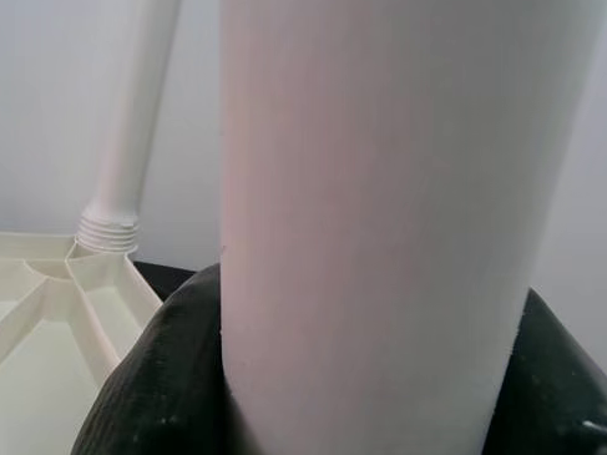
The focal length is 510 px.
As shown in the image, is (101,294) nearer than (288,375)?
No

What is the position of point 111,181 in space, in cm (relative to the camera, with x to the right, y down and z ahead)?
(-15.1, -3.6, 39.3)

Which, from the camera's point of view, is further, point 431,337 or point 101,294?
point 101,294

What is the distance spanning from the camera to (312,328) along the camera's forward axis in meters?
0.05

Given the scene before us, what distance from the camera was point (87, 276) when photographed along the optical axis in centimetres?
38.2

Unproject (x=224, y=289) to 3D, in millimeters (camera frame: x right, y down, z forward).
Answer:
(-10, 8, 61)

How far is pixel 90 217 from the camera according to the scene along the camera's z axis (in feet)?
1.26

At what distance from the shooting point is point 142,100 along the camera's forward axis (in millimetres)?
387

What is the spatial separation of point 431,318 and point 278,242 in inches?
0.71

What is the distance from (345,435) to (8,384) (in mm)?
320

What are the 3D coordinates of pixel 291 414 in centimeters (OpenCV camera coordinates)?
(-0.1, 2.1, 5.7)

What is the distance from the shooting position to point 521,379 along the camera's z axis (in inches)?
2.35

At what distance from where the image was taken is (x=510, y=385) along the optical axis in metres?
0.06

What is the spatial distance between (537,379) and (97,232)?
37.6 centimetres

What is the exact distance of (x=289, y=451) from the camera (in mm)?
59

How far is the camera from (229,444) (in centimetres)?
6.5

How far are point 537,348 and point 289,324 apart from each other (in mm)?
32

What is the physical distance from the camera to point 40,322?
380 mm

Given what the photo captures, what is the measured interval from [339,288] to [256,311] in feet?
0.03

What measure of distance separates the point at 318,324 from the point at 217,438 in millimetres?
21
